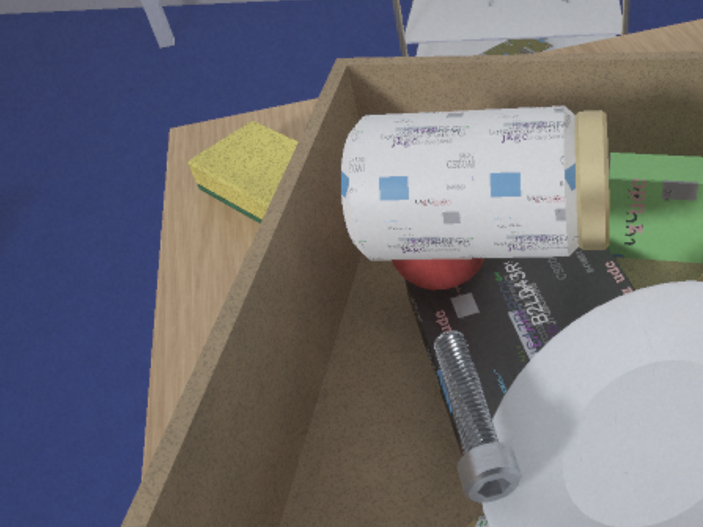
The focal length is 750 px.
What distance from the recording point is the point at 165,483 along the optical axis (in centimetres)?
29.8

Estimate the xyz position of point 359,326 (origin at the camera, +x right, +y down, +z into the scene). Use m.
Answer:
(0.006, 0.040, 0.490)

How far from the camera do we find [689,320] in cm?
31.9

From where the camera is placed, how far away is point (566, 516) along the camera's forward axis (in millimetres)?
300

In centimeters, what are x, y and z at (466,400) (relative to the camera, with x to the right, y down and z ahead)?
(5.1, 6.0, 33.2)

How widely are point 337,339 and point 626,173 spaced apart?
0.683 feet

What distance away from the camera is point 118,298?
191.6 cm

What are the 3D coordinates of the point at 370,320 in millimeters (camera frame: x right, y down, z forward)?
(13, 36, 491)

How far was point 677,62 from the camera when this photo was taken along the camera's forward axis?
17.15 inches

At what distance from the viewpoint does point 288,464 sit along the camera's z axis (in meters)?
0.415

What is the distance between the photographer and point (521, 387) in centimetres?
35.7

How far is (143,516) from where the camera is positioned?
0.949ft

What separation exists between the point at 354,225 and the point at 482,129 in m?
0.076

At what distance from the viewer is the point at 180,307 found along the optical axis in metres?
0.539
